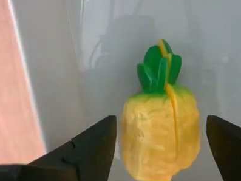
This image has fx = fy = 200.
Operator: Which is nearer to the camera, would you say: the spot at (29, 112) or the spot at (237, 175)?
Robot: the spot at (237, 175)
Operator: Which is nearer to the camera, would you say: the spot at (212, 152) or the spot at (103, 58)?
Robot: the spot at (212, 152)
Operator: What distance is there between the light grey-blue tupperware seen at (223, 47) and the spot at (29, 112)? Answer in millimeters. Roughly is fine.
Robot: 140 millimetres
Operator: The spot at (115, 24) — depth? Answer in millimeters. Roughly is fine.
Robot: 126 millimetres
Operator: Checking: how far is the light grey-blue tupperware seen at (223, 47) from my camera right now? Answer in millimeters. Roughly is fine.
Robot: 123 millimetres
Operator: Please report the distance between the lens and the spot at (179, 35). Answer in millimeters. Roughly is fine.
Robot: 124 millimetres
Operator: The spot at (200, 124): more than 90 millimetres from the lens or not?
Robot: yes
Operator: Could you tell me how far apart the spot at (200, 124) and the spot at (115, 24) really are? Answer in millimeters. Roughly is fine.
Robot: 90 millimetres
